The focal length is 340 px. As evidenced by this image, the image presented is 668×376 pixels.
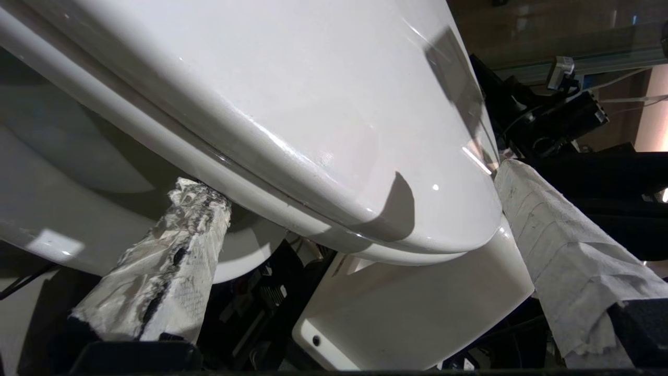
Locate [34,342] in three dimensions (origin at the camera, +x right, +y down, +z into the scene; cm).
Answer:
(-44.0, 22.0, 48.7)

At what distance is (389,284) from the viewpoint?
31.8 cm

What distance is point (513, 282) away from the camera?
0.872 feet

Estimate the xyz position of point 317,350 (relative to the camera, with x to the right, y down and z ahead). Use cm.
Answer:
(-1.9, 16.6, 35.4)

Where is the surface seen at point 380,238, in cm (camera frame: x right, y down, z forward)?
(1.7, 1.8, 13.1)

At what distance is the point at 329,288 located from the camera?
0.391m

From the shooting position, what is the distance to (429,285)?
296 mm

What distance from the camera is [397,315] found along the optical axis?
31.8cm

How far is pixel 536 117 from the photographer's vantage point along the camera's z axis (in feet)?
1.698

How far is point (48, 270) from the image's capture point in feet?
1.639

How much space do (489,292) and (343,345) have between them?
0.168 meters

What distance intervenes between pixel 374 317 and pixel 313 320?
0.236 feet

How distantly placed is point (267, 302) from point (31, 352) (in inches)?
13.65

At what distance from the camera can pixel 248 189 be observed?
108 millimetres

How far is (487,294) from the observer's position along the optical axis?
27.6 centimetres

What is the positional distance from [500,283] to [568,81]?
14.32 inches
